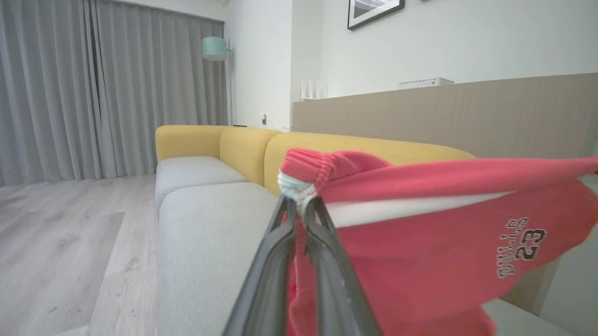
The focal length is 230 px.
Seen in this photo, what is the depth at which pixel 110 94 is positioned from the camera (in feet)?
8.671

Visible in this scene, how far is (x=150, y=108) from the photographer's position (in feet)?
9.450

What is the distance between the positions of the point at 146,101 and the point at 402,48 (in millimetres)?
2980

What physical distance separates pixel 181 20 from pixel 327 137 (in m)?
3.065

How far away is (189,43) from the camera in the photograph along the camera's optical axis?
2.957 metres

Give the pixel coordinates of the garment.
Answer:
[420, 252]

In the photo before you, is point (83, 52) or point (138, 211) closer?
point (138, 211)

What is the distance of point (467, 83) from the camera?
0.753 m

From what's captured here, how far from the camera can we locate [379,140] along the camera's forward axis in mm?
863

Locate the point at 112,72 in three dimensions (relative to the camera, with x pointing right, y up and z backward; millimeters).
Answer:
(-2203, 1261, -2606)

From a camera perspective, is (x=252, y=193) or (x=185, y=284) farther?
(x=252, y=193)

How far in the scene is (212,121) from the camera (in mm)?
3296

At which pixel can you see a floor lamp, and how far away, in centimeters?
(214, 49), 260.6 centimeters

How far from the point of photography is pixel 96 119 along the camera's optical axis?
8.593 feet

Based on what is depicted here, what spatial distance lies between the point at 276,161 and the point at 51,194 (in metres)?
2.387

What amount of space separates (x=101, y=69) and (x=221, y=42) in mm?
1423

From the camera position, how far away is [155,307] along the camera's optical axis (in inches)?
34.61

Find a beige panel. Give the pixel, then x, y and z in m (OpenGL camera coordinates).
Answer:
[444, 112], at (0.535, 0.244, -0.825)

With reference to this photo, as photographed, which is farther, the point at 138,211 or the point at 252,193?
the point at 138,211

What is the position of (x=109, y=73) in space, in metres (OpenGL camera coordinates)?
(-2.231, 1.239, -2.591)
